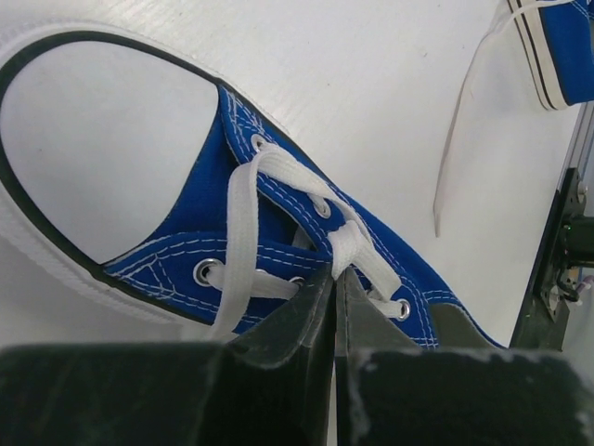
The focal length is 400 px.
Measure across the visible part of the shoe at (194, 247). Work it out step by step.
True size ≈ 8.6 cm
Edges: (143, 317), (281, 130)
Size in the image = sqrt((281 - 143)^2 + (317 - 130)^2) = 232 px
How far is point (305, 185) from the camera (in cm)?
15.3
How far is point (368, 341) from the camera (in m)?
0.081
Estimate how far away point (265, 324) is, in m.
0.090
